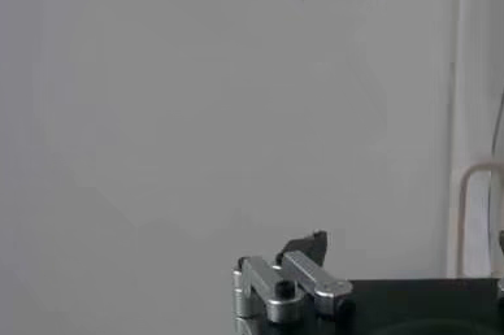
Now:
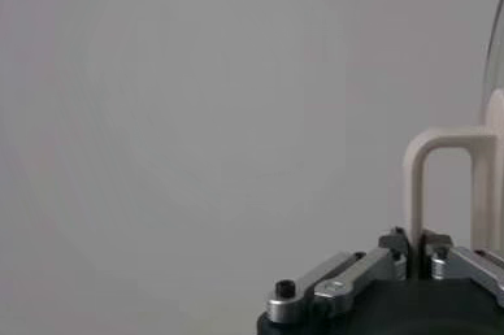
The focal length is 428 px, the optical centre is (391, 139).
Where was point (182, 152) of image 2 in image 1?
[46, 119]
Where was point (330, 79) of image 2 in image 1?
[169, 49]
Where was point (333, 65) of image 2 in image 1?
[171, 37]
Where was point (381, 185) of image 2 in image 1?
[221, 138]
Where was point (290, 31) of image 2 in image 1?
[132, 10]
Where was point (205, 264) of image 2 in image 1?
[72, 220]
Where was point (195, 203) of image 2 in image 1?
[60, 164]
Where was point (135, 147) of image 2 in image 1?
[3, 116]
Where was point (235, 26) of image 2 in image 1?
[86, 8]
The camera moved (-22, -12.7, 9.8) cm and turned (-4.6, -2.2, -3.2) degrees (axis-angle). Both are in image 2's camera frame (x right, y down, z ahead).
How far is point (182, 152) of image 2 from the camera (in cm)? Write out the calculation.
In image 1: (46, 119)
Lens distortion: too large to triangulate
Depth ≈ 55.2 cm
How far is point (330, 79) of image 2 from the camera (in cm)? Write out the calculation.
In image 1: (169, 49)
Lens distortion: small
Without the rotation = (169, 49) rotated by (4.6, 2.2, 3.2) degrees = (191, 3)
Parallax in x = 191 − 330 = -139 px
Pixels from centre = 191 − 391 = -200 px
Depth = (focal length × move right − pixels from centre × move ahead) ÷ parallax = (428 × (-22) − (-200) × 9.8) ÷ (-139) = (-9416 − (-1960)) ÷ (-139) = -7456 ÷ (-139) = 53.6 cm
